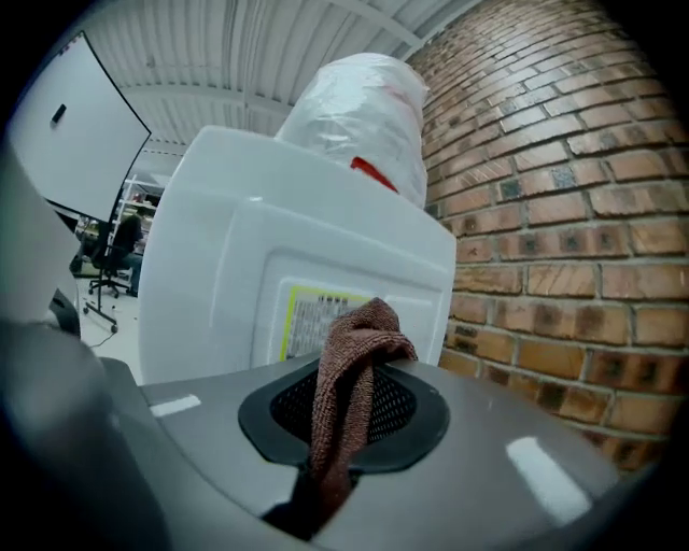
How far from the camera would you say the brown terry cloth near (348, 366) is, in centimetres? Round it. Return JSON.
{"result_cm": 7}
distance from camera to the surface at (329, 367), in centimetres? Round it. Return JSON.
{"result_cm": 7}
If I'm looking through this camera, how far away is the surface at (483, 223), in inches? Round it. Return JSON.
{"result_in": 10}
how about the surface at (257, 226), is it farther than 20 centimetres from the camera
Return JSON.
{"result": false}
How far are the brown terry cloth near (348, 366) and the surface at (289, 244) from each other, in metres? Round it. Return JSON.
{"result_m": 0.07}
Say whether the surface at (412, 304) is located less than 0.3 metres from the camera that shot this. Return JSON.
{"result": true}
